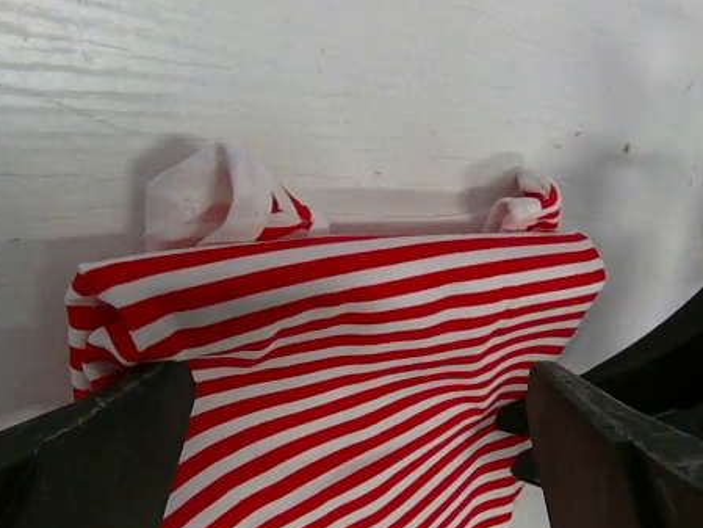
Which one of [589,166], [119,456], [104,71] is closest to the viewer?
[119,456]

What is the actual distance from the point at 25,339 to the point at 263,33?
3.70 inches

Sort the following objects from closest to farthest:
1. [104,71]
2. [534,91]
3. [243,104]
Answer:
1. [104,71]
2. [243,104]
3. [534,91]

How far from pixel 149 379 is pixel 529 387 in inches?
3.43

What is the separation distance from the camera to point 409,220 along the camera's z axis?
0.22 m

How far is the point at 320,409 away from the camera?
18.9 centimetres

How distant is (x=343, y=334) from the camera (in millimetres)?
177

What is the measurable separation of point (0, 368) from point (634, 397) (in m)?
0.24

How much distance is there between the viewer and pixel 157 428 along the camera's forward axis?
131mm

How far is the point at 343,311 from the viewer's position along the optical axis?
0.17 m

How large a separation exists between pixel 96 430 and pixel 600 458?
84 millimetres

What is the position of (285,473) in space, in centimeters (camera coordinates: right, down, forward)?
(-2.0, 6.4, 18.5)

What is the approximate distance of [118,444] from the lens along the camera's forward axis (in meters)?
0.11

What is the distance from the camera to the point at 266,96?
0.548 feet

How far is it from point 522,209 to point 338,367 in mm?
93

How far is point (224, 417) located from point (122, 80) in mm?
87

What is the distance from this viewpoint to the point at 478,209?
9.69 inches

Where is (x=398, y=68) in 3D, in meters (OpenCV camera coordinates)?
(0.015, -0.061, 0.196)

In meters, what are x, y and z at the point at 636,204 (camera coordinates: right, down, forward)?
(0.164, -0.034, 0.348)

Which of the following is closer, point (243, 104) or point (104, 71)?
point (104, 71)

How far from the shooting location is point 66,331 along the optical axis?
14.8cm

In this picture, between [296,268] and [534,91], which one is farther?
[534,91]

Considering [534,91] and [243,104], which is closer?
[243,104]
